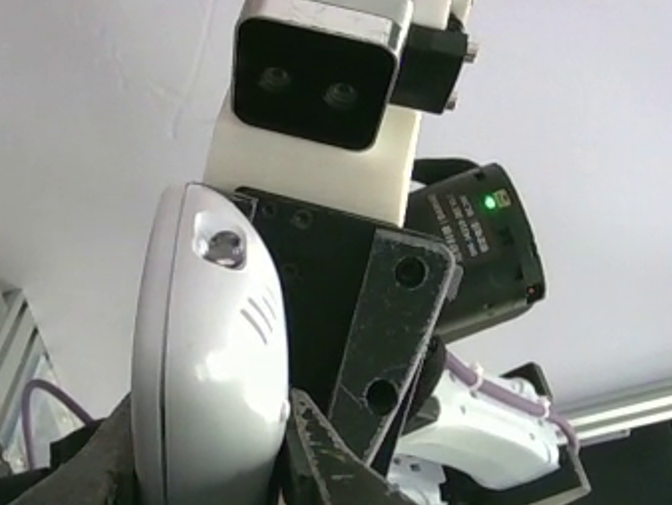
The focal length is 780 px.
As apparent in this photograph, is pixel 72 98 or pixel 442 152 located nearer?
pixel 72 98

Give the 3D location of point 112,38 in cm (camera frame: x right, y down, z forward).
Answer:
(-19.0, -18.1, 65.5)

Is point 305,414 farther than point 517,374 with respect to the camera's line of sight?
No

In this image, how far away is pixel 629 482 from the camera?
1.00m

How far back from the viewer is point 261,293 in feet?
0.34

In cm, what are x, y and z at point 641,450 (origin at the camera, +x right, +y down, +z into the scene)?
(37.5, 24.8, 100.7)

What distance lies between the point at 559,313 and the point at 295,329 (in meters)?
0.68

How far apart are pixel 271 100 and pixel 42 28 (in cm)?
50.4

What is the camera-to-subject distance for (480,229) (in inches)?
11.31

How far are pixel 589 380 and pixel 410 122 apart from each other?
2.382 ft

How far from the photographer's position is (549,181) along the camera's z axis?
30.66 inches

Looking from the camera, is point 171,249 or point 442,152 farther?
point 442,152

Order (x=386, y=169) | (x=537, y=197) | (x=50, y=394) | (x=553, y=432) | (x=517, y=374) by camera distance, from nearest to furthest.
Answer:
(x=386, y=169) < (x=553, y=432) < (x=517, y=374) < (x=50, y=394) < (x=537, y=197)

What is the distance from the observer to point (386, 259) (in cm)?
20.4

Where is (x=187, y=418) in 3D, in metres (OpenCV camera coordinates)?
(-0.018, 0.020, 0.093)

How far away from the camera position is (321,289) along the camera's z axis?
8.23 inches

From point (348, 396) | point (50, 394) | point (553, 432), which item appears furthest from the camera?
point (50, 394)

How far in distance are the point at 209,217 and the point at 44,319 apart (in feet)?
2.25

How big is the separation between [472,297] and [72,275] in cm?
52.9

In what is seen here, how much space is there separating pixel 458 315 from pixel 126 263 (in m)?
0.50

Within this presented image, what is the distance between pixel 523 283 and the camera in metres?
0.29

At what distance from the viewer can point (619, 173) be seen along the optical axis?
0.79m

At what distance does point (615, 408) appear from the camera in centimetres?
87.0
